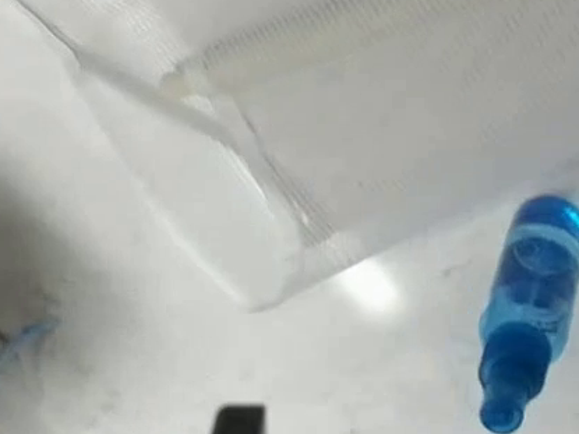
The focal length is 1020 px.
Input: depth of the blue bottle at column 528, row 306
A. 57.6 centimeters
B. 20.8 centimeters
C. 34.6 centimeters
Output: C
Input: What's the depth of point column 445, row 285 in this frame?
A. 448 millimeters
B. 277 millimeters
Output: A
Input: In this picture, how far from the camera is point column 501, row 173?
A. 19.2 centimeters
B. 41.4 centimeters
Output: B
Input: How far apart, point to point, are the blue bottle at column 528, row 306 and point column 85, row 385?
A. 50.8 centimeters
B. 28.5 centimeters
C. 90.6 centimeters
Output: B
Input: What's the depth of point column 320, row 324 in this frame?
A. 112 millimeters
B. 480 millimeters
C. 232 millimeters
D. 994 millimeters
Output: B
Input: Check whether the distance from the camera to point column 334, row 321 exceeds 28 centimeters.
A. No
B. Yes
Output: B
